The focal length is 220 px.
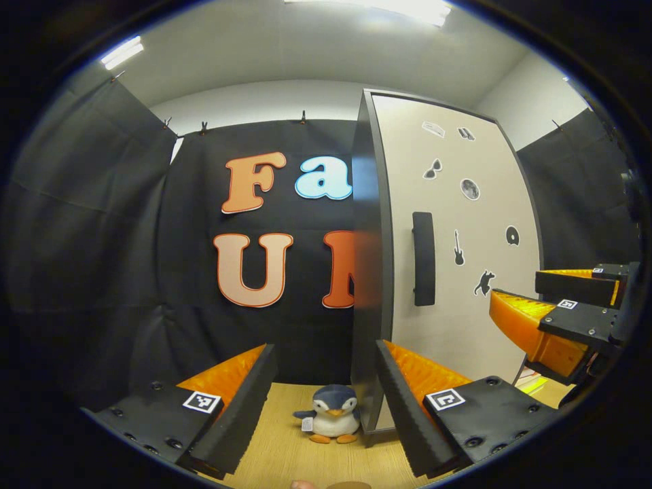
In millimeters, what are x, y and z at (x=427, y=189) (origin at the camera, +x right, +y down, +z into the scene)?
(170, -106, 326)

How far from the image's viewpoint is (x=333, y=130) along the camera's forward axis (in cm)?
96.8

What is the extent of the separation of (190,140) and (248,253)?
859 mm

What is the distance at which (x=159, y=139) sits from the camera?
0.757 metres

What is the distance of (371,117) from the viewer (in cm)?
36.6

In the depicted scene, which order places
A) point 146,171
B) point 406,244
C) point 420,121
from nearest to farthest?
point 406,244 → point 420,121 → point 146,171

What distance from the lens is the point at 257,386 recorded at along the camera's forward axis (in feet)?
0.304

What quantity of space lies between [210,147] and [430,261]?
117.4 cm

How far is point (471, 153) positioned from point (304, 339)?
31.90 inches

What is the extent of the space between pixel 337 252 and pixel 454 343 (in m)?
0.530

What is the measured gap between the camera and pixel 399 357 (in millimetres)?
115

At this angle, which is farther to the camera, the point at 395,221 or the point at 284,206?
the point at 284,206

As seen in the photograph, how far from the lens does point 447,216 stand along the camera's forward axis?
1.032 ft

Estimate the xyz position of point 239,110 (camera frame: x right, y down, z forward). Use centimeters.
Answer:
(-53.7, -95.4, 103.2)

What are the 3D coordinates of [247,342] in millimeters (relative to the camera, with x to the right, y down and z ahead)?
(-307, 437, 732)

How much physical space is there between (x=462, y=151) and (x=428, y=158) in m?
0.094

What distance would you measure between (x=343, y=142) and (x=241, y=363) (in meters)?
1.064

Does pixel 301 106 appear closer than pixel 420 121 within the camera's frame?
No

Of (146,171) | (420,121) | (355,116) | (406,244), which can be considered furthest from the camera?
(355,116)

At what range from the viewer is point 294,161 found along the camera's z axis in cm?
90.4

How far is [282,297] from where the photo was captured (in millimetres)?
747

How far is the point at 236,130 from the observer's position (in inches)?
38.05

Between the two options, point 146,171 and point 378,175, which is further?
point 146,171
